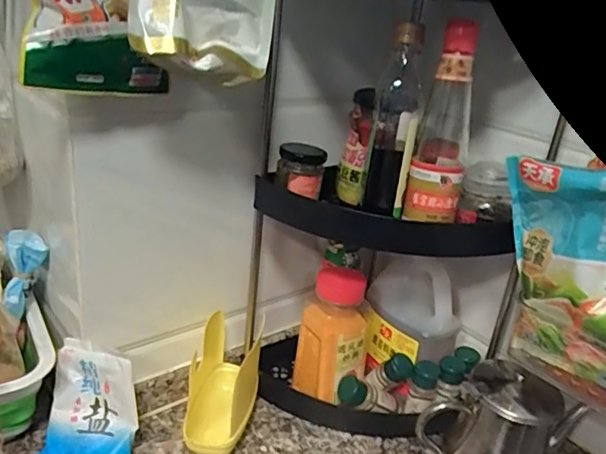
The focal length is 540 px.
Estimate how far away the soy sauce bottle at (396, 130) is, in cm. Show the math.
Edge pixels: (410, 20), (379, 213)
True size ~ 21.9 cm
Apparent size = sqrt((410 - 379)**2 + (213 - 20)**2) = 195 px
Depth = focal length * true size / apparent size = 540 * 21.9 / 195 = 60.6 cm
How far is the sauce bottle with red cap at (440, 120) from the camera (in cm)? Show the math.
Edge pixels: (467, 19), (427, 221)
True size ~ 22.6 cm
Apparent size = sqrt((467 - 427)**2 + (221 - 19)**2) = 206 px
Depth = focal length * true size / apparent size = 540 * 22.6 / 206 = 59.2 cm
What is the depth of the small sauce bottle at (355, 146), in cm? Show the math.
Edge pixels: (365, 87), (346, 203)
True size ~ 15.0 cm
Apparent size = sqrt((365 - 346)**2 + (203 - 87)**2) = 118 px
Depth = focal length * true size / apparent size = 540 * 15.0 / 118 = 68.6 cm
